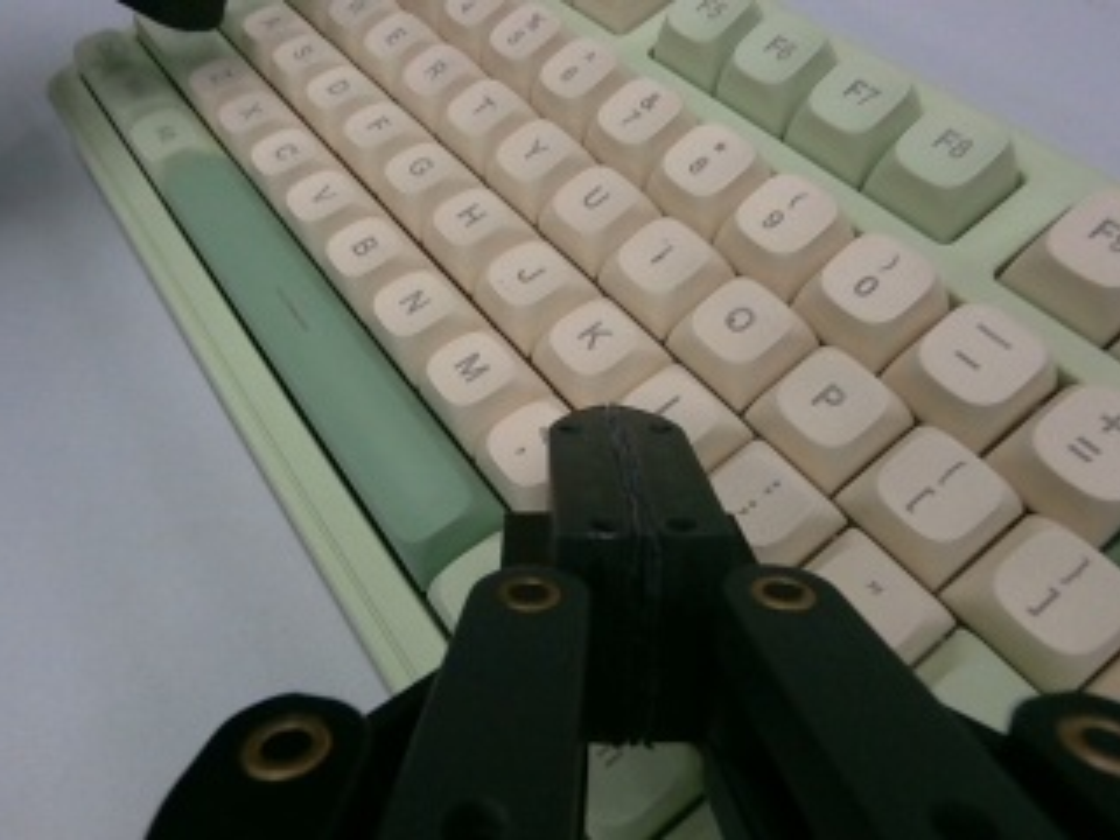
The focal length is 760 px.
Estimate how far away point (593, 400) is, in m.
0.122
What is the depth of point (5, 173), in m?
0.229
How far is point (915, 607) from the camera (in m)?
0.097
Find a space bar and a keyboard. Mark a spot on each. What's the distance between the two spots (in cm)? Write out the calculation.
Space bar: at (425, 498), depth ≈ 11.9 cm
Keyboard: at (495, 215), depth ≈ 14.4 cm
Offset across the image ≈ 5.2 cm
Depth offset = 14.4 - 11.9 = 2.5 cm
Total distance = √(offset across the image² + depth offset²) = √(5.2² + 2.5²) = 5.8 cm
